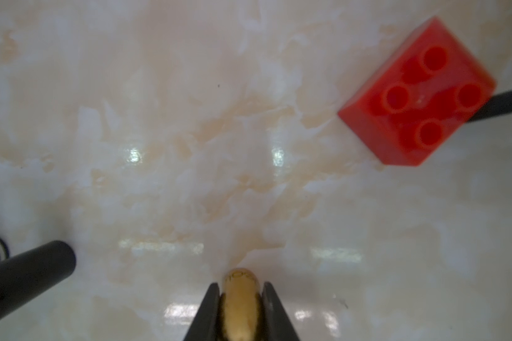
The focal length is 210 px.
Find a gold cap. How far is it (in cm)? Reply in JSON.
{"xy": [241, 322], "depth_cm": 7.5}
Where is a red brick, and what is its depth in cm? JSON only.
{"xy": [417, 97], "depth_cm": 7.6}
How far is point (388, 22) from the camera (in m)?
0.091
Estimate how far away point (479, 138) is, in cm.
9.1
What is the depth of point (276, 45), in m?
0.095
